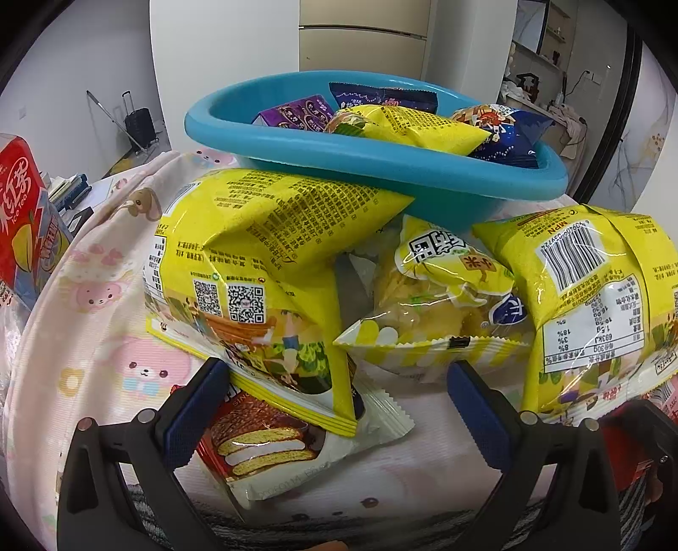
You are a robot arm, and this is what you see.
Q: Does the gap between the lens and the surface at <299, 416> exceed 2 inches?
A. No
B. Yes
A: B. Yes
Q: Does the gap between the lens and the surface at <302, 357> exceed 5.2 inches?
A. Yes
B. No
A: B. No
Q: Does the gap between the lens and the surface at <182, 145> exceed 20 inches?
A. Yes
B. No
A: A. Yes
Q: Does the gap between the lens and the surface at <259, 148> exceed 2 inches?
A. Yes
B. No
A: A. Yes
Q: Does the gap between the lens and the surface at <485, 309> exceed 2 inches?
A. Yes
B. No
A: A. Yes
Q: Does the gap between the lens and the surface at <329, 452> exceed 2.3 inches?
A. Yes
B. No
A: A. Yes
